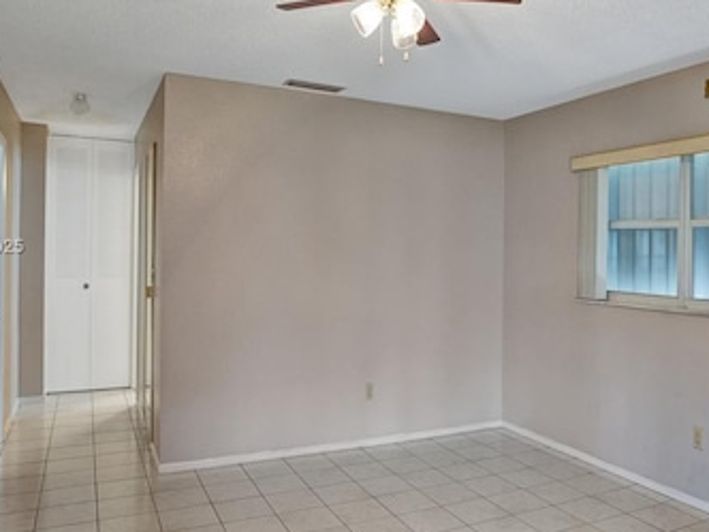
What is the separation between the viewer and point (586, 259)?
433cm

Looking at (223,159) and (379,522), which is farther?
(223,159)

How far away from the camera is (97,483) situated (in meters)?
4.10

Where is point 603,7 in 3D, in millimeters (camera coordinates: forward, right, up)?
(2712, 1096, 1136)

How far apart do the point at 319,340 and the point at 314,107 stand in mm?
1617

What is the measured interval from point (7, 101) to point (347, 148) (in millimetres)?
2409

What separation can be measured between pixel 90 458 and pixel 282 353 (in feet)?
4.66

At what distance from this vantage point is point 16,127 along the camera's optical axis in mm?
5533

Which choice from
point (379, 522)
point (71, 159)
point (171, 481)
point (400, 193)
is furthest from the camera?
point (71, 159)

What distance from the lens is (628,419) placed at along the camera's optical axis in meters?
3.91

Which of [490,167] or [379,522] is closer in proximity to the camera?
[379,522]

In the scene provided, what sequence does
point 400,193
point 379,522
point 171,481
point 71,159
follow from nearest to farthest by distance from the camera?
point 379,522 → point 171,481 → point 400,193 → point 71,159

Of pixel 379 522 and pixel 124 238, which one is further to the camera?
pixel 124 238

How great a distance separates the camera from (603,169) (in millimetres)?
4237

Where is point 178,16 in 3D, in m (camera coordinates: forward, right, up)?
(3.10, -0.80, 1.16)

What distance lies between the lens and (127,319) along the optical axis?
262 inches

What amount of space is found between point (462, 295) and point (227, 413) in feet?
6.35

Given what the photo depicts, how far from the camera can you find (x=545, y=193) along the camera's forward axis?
471cm

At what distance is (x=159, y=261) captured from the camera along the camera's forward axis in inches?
169

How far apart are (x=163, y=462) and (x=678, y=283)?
3.34m

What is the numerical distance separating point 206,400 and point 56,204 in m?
3.06

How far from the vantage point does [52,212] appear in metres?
6.34

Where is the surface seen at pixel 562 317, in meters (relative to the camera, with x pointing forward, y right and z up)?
(4.52, 1.50, -0.36)
